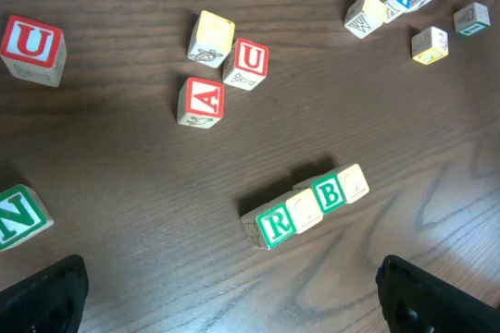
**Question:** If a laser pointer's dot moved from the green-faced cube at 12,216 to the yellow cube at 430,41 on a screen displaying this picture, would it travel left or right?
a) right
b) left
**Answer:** a

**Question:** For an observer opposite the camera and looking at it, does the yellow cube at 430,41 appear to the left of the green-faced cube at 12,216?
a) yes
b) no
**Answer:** a

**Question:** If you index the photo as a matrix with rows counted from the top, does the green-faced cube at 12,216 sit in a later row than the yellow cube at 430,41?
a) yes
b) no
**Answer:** a

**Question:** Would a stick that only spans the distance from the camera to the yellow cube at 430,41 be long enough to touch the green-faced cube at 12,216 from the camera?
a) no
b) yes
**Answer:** b

